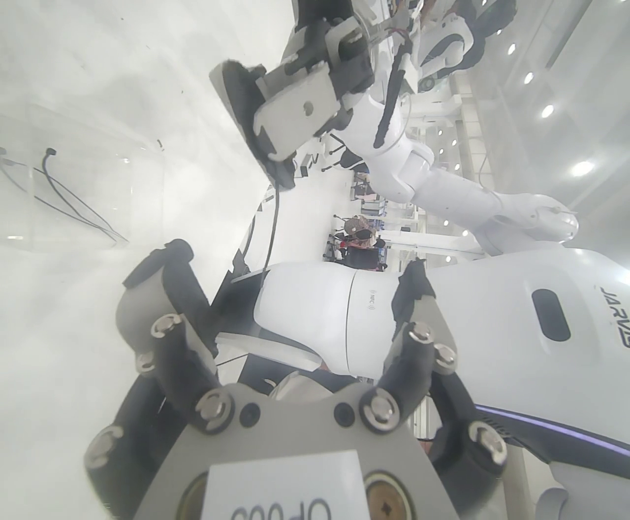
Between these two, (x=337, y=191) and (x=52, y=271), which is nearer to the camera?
(x=52, y=271)

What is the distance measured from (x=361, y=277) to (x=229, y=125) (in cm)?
35.7

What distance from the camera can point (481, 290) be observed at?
0.34 meters

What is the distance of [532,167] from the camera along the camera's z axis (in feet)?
13.22

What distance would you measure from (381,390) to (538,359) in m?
0.35

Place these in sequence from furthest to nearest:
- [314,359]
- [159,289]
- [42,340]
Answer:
[314,359], [42,340], [159,289]

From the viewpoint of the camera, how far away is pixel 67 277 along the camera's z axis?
0.628 ft

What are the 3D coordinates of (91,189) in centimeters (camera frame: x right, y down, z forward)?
(-19.2, -6.2, 19.9)

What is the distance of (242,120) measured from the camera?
0.302 ft

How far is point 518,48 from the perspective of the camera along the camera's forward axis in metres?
4.07

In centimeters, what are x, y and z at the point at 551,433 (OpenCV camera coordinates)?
(30.1, 21.2, 26.6)

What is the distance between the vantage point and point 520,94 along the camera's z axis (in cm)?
411.0

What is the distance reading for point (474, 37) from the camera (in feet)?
5.34

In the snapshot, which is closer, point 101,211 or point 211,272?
point 101,211

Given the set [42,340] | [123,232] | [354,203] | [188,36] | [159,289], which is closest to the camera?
[159,289]

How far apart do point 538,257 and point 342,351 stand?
34.1 centimetres

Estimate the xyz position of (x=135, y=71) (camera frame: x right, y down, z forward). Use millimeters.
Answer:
(-169, -188, 221)

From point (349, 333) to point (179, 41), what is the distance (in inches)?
18.54

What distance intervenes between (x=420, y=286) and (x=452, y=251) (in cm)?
485.1

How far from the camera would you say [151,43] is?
0.23 m

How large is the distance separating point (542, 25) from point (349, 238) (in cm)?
478.5

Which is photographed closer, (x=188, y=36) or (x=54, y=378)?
(x=54, y=378)

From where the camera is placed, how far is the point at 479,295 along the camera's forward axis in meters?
0.34
